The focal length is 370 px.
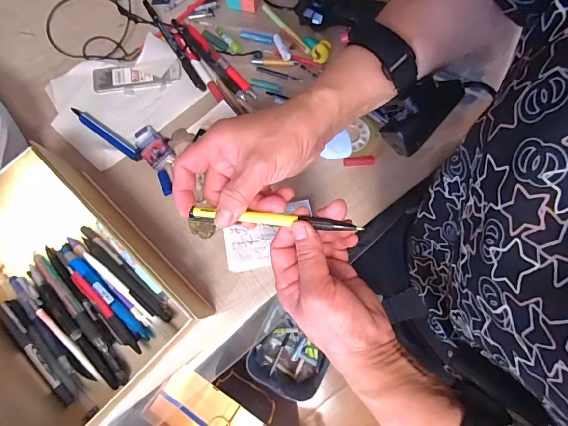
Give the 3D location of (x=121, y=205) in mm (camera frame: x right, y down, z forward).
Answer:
(-202, -10, 461)

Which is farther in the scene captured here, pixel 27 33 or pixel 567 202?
pixel 27 33

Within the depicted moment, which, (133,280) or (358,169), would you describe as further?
(358,169)

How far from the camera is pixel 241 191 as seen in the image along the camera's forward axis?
0.28 m

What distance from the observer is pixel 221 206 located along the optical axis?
0.942ft

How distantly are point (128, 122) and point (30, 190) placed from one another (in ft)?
0.46

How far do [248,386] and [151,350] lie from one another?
51.2cm

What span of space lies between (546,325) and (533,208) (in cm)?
5.4

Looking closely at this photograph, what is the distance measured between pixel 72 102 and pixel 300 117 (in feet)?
1.18

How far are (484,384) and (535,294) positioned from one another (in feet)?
0.46

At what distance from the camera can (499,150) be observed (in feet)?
0.63

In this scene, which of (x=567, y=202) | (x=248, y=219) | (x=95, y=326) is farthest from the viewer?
(x=95, y=326)

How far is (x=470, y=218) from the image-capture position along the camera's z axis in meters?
0.22

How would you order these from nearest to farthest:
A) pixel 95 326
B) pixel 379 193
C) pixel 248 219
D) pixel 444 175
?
pixel 444 175
pixel 248 219
pixel 95 326
pixel 379 193

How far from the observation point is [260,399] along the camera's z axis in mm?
854

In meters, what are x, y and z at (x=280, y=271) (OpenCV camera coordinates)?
(-0.003, 0.047, 0.299)

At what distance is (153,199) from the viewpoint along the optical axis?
46.3 centimetres

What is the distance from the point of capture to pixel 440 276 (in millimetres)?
320

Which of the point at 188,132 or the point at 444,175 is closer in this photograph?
the point at 444,175

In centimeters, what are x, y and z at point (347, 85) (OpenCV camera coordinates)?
(4.8, -9.6, 28.0)

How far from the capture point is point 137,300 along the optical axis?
0.41 m

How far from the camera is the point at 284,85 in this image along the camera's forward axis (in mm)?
492
